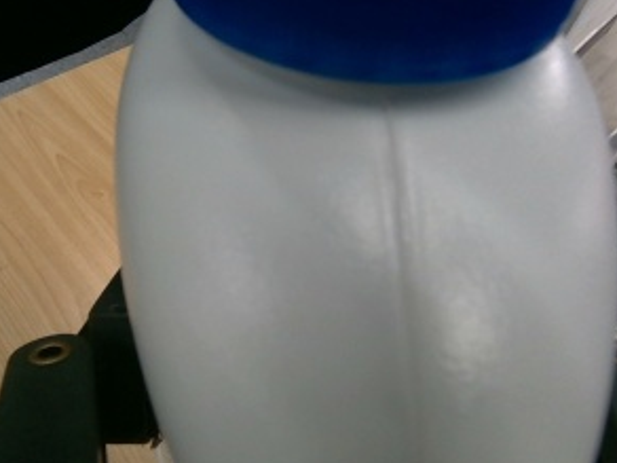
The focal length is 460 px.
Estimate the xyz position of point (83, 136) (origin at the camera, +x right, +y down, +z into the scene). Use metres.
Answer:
(-0.202, -0.085, 0.395)

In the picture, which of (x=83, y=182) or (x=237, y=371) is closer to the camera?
(x=237, y=371)

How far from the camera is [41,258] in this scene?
0.317 meters

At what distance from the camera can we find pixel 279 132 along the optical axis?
6.4 centimetres

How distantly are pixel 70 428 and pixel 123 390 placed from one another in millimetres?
20

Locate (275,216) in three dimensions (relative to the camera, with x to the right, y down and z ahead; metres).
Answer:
(-0.004, -0.002, 0.060)

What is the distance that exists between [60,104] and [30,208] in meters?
0.128

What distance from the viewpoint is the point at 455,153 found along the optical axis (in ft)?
0.214

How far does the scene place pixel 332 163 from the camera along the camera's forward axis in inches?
2.44

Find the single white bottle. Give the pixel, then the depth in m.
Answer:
[366,292], 0.058 m

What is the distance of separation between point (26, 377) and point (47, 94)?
0.442m

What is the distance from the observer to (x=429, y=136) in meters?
0.065

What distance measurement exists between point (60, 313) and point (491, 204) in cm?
30.5

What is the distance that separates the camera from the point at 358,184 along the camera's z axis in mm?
61

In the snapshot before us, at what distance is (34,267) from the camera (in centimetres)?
31.1

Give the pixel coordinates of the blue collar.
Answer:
[377,26]

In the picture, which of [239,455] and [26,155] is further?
[26,155]

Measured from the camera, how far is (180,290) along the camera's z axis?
61mm

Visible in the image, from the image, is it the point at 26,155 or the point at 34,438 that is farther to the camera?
the point at 26,155
